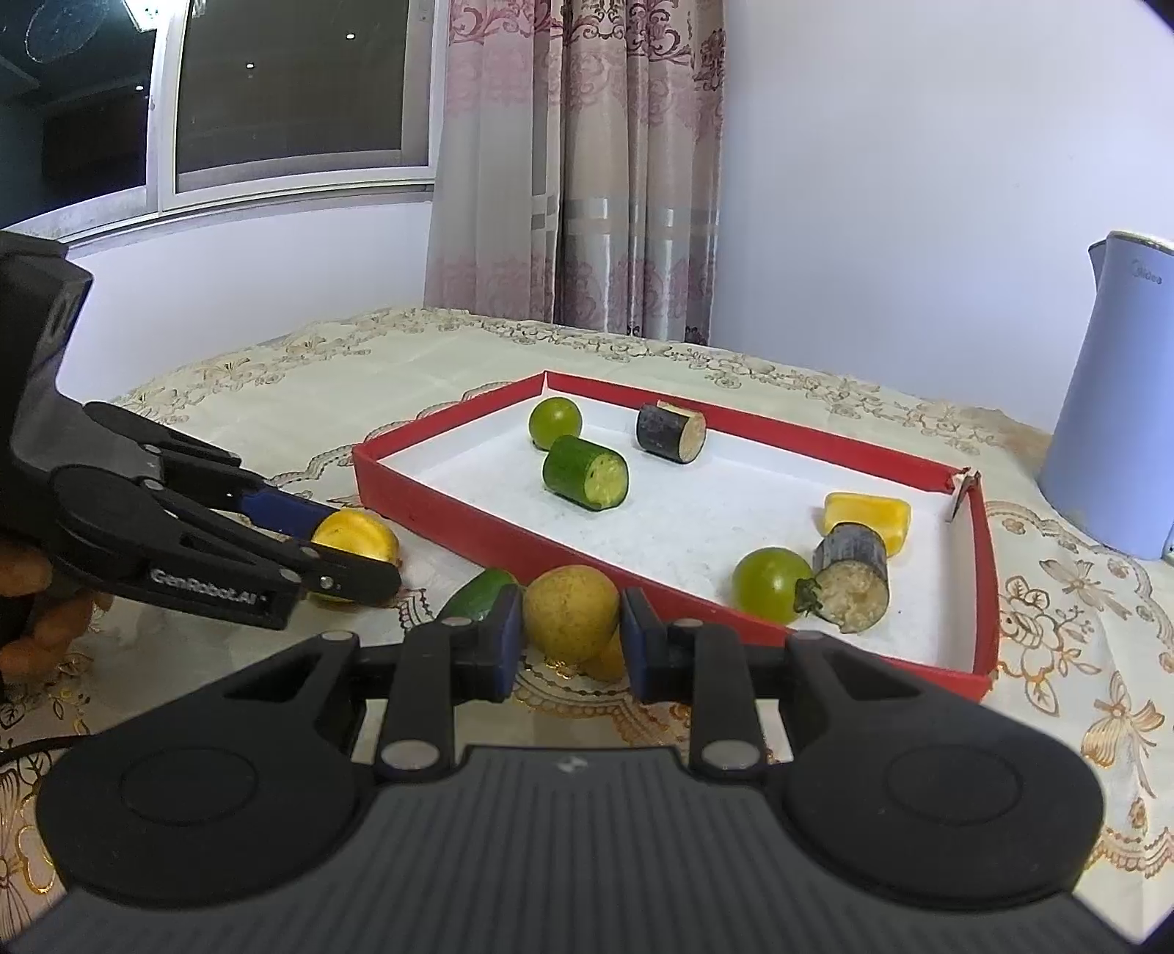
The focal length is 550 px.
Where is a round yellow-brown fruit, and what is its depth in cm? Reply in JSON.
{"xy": [573, 610], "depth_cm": 12.6}
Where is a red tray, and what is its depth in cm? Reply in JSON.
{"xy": [434, 496], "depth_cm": 24.2}
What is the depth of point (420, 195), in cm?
99.5
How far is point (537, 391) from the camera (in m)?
0.412
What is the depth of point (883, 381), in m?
1.002
